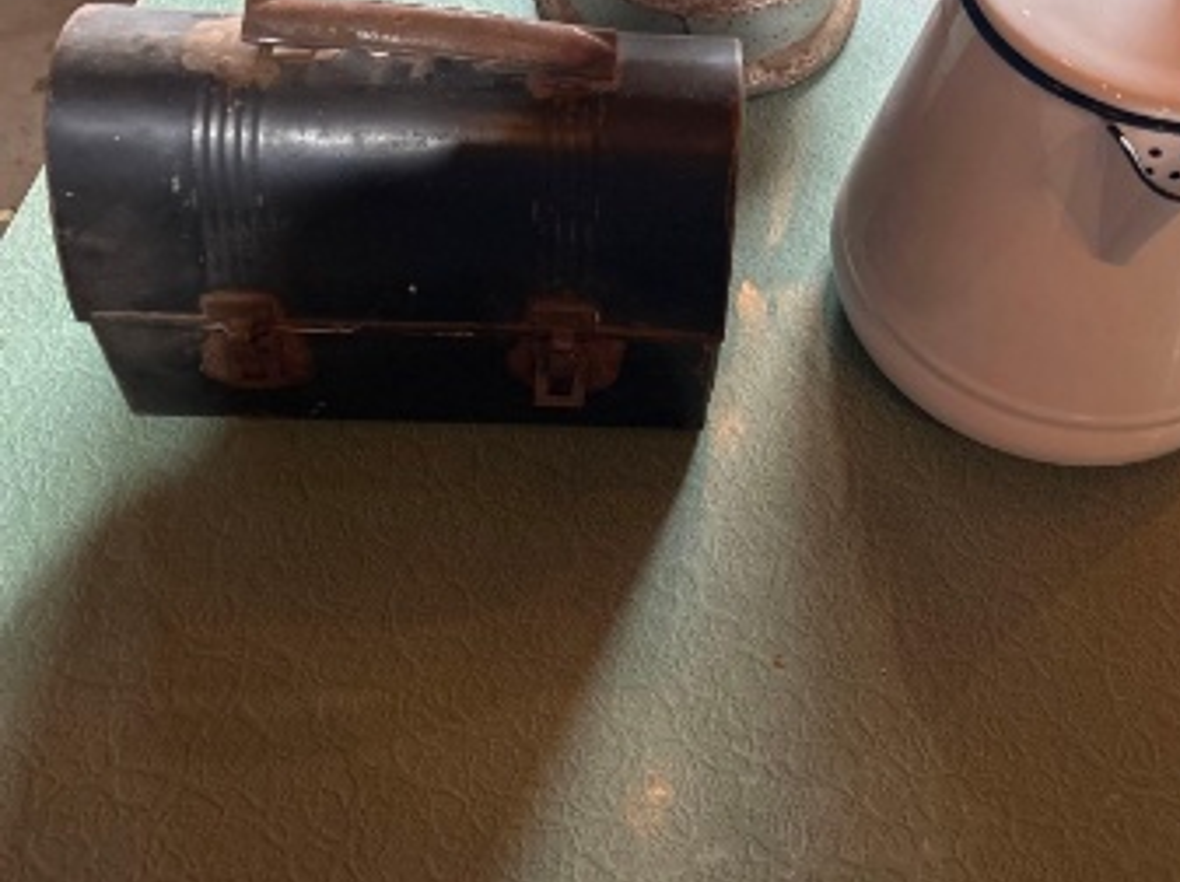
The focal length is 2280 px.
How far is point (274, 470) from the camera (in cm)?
93.0
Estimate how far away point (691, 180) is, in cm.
87.4
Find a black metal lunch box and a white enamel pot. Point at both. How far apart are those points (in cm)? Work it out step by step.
Black metal lunch box: pixel (397, 208), depth ≈ 87.0 cm
White enamel pot: pixel (1101, 155), depth ≈ 84.2 cm
Difference in the image plane ≈ 26.5 cm
Depth difference = 87.0 − 84.2 = 2.8 cm
Total distance = √(difference in the image plane² + depth difference²) = √(26.5² + 2.8²) = 26.6 cm
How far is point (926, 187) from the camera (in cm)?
90.4
